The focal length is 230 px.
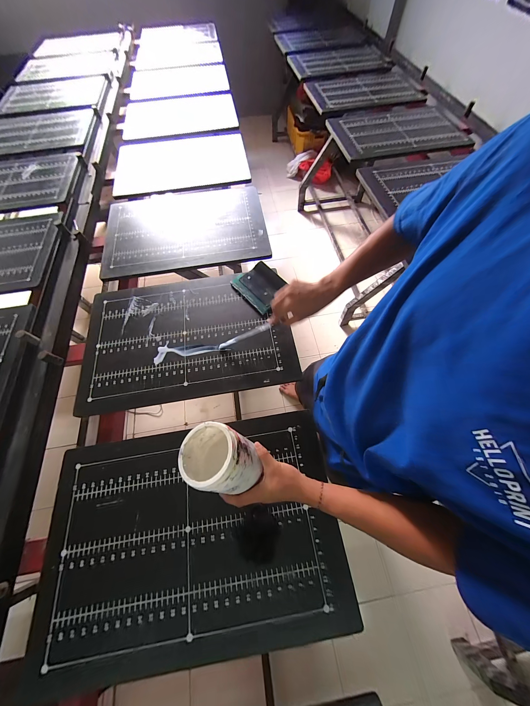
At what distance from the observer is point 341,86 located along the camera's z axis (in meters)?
1.536

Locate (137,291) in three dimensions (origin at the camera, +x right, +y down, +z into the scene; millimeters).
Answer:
(-421, -203, 772)

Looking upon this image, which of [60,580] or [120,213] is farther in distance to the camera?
[120,213]

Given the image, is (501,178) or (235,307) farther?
(235,307)

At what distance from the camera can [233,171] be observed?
4.814 feet

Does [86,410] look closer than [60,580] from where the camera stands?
No

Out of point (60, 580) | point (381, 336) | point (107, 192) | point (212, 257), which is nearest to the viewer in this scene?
point (381, 336)

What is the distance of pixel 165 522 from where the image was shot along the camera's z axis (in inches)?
19.43

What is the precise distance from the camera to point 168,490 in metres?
0.526

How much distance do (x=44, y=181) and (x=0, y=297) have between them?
70.2 centimetres

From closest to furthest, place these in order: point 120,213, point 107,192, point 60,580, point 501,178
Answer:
point 501,178 < point 60,580 < point 120,213 < point 107,192

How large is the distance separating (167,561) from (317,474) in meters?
0.492

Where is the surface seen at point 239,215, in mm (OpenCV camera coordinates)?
(-103, -551, 932)

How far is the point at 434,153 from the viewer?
112.9cm

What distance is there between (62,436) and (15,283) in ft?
3.504

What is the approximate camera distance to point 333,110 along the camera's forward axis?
1390mm

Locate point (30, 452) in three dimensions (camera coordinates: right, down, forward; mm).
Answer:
(-577, 246, 575)

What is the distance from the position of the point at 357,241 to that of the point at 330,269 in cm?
34.7

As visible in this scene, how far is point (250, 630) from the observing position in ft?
1.382

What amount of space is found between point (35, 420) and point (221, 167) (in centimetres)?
159.3

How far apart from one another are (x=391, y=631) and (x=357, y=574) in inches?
9.47

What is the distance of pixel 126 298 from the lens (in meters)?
0.762

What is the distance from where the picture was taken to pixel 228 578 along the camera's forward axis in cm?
45.3
